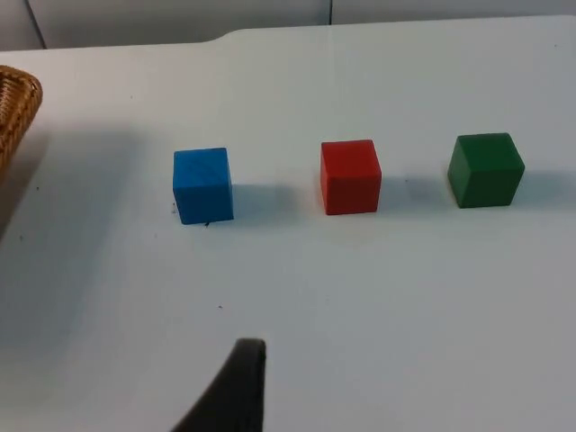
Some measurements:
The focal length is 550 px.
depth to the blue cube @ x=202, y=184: 47 cm
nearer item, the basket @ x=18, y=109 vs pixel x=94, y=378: Pixel x=94, y=378
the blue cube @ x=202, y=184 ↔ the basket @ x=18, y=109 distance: 19 cm
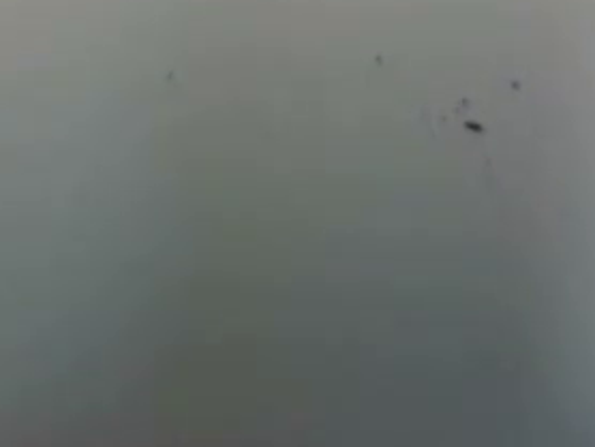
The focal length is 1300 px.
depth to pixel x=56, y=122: 14 cm
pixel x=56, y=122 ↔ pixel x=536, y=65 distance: 5 cm
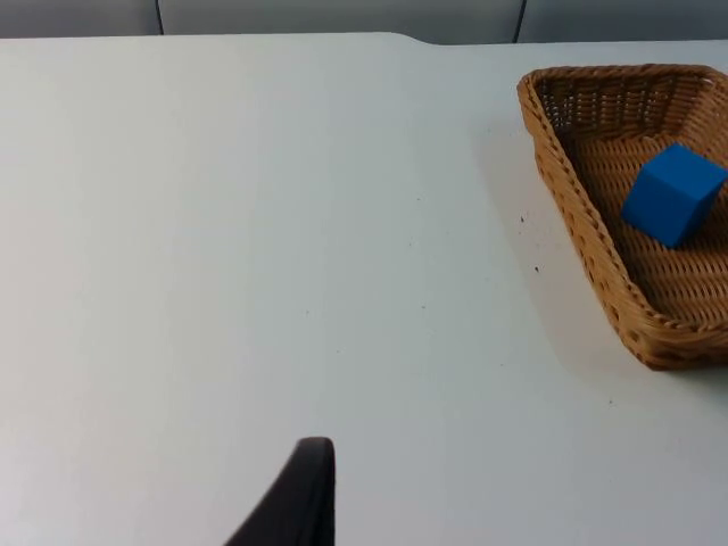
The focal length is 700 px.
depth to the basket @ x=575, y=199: 50 cm
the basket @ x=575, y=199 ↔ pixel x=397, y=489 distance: 24 cm
